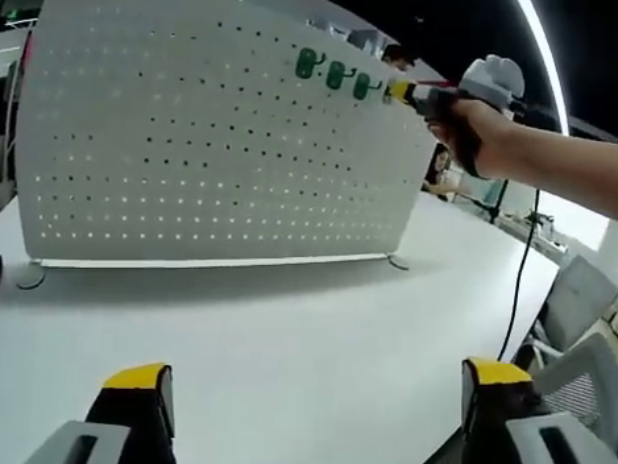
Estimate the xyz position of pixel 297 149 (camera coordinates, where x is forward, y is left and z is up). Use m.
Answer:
(0.391, 0.017, 0.119)

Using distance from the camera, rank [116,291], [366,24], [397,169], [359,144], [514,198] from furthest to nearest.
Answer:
1. [514,198]
2. [366,24]
3. [397,169]
4. [359,144]
5. [116,291]

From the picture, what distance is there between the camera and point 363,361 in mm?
306

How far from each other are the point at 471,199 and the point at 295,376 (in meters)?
2.071

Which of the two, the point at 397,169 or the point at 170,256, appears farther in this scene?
the point at 397,169

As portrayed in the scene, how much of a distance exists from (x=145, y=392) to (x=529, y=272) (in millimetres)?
1244

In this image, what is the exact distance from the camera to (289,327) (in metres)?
0.336

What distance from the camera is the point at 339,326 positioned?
14.25 inches

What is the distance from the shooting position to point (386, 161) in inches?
19.22

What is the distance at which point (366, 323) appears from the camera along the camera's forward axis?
0.379 m

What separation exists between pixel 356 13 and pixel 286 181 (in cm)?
345.8

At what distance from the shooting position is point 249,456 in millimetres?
168

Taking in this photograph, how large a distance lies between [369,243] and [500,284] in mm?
454

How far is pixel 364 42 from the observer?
238.2 cm

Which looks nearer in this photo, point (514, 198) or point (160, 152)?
point (160, 152)

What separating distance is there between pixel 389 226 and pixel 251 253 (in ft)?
0.989

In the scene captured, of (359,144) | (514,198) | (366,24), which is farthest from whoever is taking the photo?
(514,198)

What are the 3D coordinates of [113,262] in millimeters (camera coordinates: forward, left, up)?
(323, 275, -43)

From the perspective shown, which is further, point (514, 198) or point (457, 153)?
point (514, 198)

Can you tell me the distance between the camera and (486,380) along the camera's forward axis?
0.254 feet

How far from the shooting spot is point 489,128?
23.8 cm

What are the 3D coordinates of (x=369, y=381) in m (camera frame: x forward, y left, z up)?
(0.279, -0.068, -0.169)

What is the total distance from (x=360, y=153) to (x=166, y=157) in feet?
0.992
